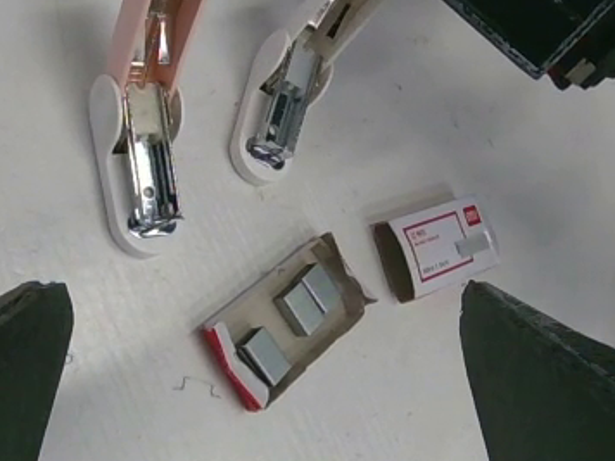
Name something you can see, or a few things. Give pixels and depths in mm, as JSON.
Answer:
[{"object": "staples", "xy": [308, 296], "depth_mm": 283}, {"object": "red-labelled box", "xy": [441, 246], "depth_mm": 329}, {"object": "white stapler", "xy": [294, 87], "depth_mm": 288}]

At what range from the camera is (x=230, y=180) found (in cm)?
28.1

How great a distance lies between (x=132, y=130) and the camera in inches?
9.26

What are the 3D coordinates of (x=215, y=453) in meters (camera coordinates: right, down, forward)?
(-0.034, 0.082, 0.250)

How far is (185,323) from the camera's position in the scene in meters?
0.254

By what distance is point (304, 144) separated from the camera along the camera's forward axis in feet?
1.015

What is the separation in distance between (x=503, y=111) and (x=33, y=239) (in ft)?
0.955

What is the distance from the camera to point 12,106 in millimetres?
230

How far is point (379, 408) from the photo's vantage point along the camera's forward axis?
0.303m

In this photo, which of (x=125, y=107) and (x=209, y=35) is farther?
(x=209, y=35)

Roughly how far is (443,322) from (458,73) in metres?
0.146

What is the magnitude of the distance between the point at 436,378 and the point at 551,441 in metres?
0.230

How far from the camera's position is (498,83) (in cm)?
41.5

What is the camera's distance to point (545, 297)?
397mm

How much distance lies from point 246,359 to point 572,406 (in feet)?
0.576

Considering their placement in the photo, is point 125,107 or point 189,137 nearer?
point 125,107

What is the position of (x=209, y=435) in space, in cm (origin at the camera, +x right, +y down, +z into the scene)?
(-3.6, 7.6, 25.0)

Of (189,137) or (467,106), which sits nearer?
(189,137)
